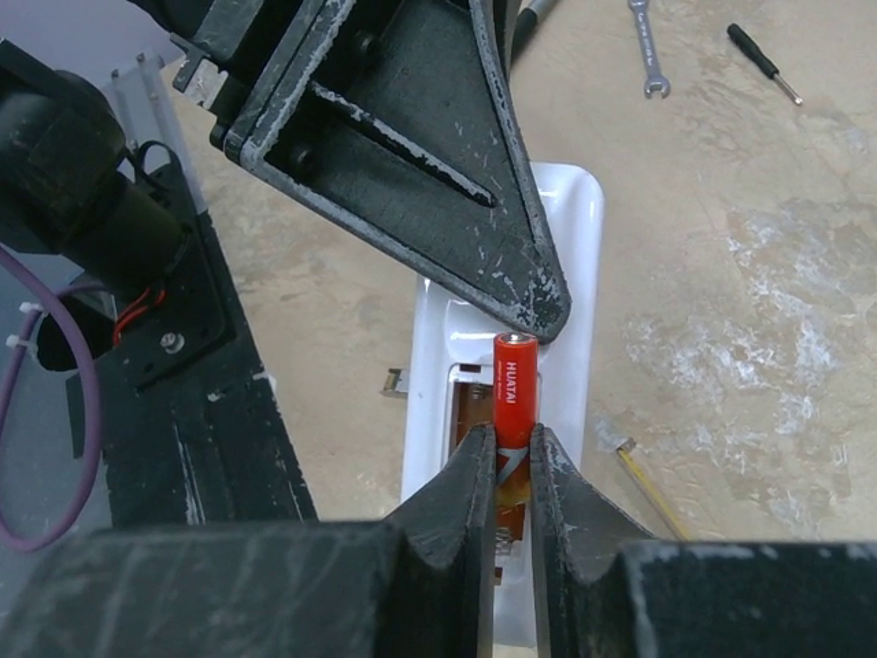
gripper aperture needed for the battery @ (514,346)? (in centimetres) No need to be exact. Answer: 1 centimetre
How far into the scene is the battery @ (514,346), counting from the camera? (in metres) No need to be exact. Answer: 0.13 metres
